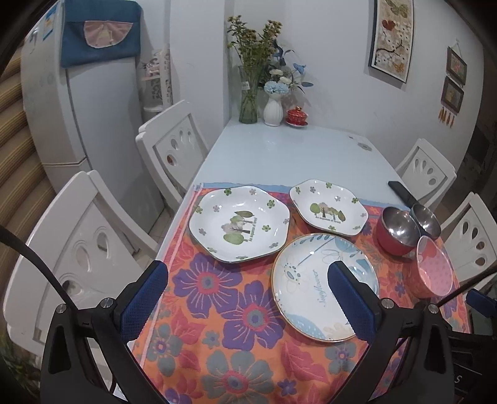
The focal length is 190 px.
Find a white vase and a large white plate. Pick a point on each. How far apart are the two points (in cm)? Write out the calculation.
White vase: at (273, 111), depth ≈ 79.4 cm
Large white plate: at (240, 223), depth ≈ 38.2 cm
Gap in the image plane ≈ 49.2 cm
Depth gap = 79.4 − 38.2 = 41.2 cm
Distance = √(gap in the image plane² + depth gap²) = √(49.2² + 41.2²) = 64.2 cm
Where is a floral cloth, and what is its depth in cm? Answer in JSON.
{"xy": [216, 341], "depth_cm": 22.1}
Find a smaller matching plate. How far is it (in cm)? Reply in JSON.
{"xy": [328, 206], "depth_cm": 43.4}
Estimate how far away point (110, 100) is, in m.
0.639
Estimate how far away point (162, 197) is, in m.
1.390
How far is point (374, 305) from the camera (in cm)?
6.0
